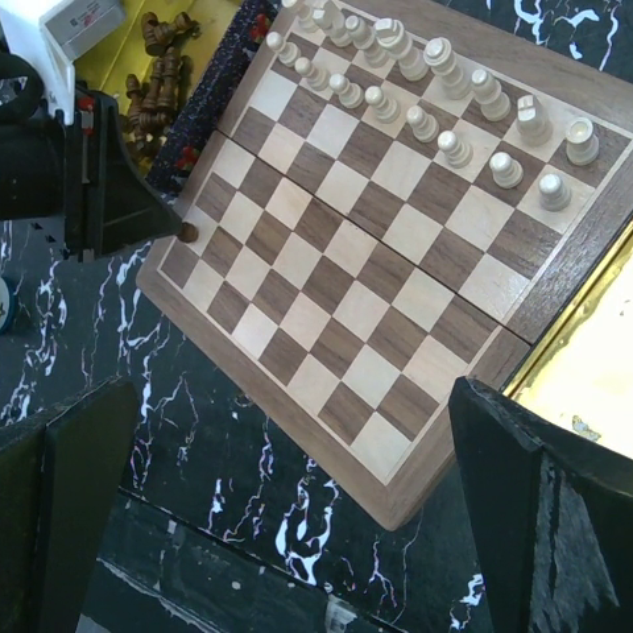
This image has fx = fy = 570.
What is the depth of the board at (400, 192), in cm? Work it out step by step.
Real size ≈ 28.4 cm
Opposite edges: (248, 394), (517, 39)
Apparent size = sqrt((517 - 248)^2 + (394 - 39)^2) = 445 px
Distance from the camera = focal length * real size / apparent size = 570 * 28.4 / 445 = 36.4 cm
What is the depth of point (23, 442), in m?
0.095
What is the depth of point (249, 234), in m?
0.418
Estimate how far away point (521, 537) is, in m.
0.099
